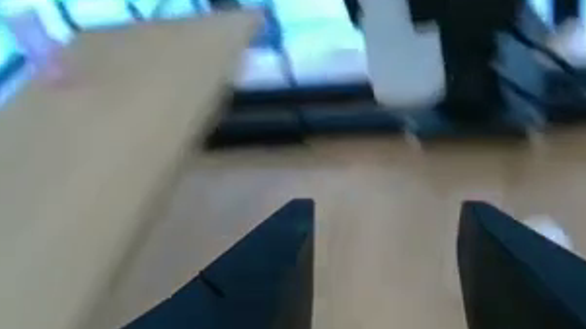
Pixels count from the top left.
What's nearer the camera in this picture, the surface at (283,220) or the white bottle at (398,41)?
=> surface at (283,220)
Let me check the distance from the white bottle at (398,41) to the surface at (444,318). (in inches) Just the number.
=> 8.8
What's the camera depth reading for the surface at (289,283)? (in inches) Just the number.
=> 3.1
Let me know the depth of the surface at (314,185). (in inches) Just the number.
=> 22.1
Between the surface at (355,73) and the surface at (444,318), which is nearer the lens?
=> surface at (444,318)
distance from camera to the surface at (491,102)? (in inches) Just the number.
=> 21.5
